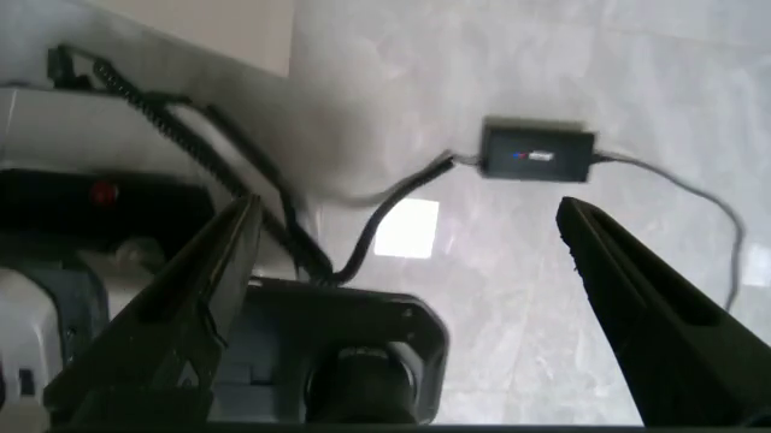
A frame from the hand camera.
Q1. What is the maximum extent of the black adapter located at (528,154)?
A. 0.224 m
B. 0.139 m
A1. A

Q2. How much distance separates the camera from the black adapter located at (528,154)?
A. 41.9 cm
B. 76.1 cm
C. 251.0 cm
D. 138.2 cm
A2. B

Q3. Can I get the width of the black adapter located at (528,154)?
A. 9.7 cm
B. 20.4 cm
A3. A

